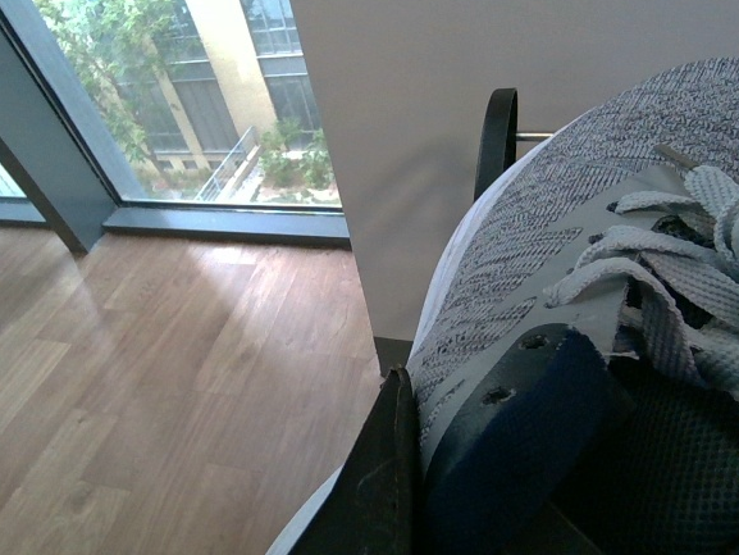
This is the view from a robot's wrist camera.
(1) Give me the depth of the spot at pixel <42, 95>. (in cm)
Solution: 137.9 centimetres from the camera.
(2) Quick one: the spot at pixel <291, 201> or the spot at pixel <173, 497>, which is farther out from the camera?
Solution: I think the spot at pixel <291, 201>.
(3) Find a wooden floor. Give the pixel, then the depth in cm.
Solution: <151, 385>, 109.1 centimetres
